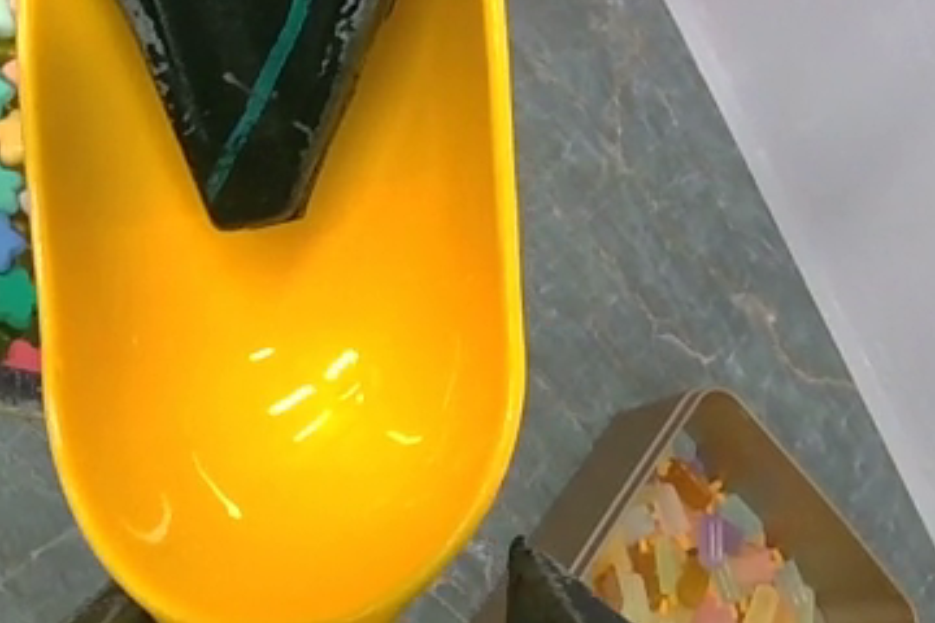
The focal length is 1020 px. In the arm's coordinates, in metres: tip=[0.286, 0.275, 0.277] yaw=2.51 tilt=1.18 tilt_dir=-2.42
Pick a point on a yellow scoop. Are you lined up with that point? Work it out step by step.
Yellow scoop: at (286, 403)
Spot straight below the gripper: (345, 575)
Offset right in the picture ≈ -0.015 m
Offset up in the picture ≈ 0.020 m
Picture right, in the arm's axes = (cos(yaw), sin(yaw)) = (cos(2.51), sin(2.51)) = (-0.807, 0.590)
Picture up, in the arm's axes = (-sin(yaw), cos(yaw)) = (-0.590, -0.807)
Move = offset right × picture right + offset up × picture up = -0.015 × (-0.807, 0.590) + 0.020 × (-0.590, -0.807) = (0.000, -0.025) m
Target = tip + move = (0.286, 0.275) + (0.000, -0.025) = (0.286, 0.250) m
Length of the move = √(0.000² + (-0.025)²) = 0.025 m
Lined up (within 0.02 m)? 0.025 ≥ 0.02, so no
